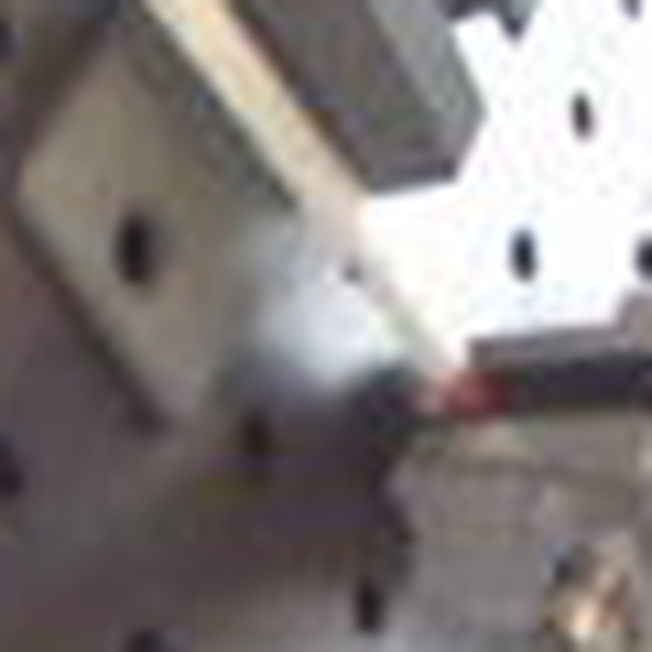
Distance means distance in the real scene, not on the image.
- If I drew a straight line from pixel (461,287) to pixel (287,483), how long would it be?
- The 3D distance between pixel (461,287) and pixel (287,483) comes to 0.037 metres.
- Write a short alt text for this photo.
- A blurry close-up of grey mechanical parts and a pale diagonal rod, with a bright white area dotted with dark holes behind them.
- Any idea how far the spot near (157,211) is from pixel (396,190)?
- As the crow flies, the spot near (157,211) to pixel (396,190) is 0.027 metres.
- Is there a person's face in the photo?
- No, there isn't.
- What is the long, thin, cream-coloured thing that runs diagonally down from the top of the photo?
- It is a pale, straight stick or rod with a reddish tip at its lower end.
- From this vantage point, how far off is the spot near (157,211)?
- The depth of the spot near (157,211) is 0.123 metres.
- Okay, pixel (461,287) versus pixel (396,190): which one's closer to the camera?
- Looking at pixel (461,287) and pixel (396,190), what sits nearer the lens is pixel (396,190).
